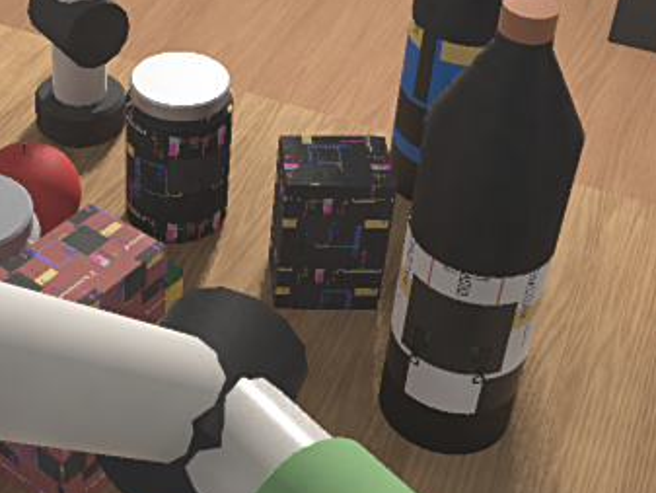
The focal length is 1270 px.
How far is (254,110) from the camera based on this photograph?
1137mm

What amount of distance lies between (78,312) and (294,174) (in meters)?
0.442

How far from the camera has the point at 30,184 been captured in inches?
36.14

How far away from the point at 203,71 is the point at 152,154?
0.074 metres

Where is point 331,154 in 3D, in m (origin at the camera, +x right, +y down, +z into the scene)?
(0.002, -0.064, 0.899)

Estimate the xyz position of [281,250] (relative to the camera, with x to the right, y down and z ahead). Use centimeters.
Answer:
(-3.3, 0.3, 90.5)

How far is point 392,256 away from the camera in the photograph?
3.288ft

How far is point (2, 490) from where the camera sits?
791 mm

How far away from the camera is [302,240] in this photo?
2.957ft

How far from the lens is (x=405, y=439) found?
861mm

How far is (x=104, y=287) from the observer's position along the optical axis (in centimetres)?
70.0

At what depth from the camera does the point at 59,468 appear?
2.449 ft

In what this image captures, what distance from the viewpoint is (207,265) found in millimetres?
971

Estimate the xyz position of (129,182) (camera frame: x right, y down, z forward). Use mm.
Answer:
(-152, -49, 967)
